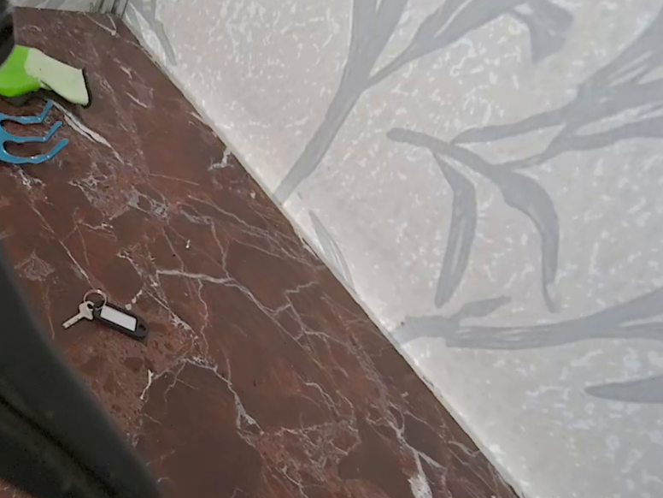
**what is distance of pixel (387, 90) to the camera
Use cm. Digits only.**
65.1

**what is distance of pixel (176, 454) to the camera
Use cm. Digits only.**
39.2

**what is distance of pixel (120, 472) to the camera
Use cm. Digits only.**
8.0

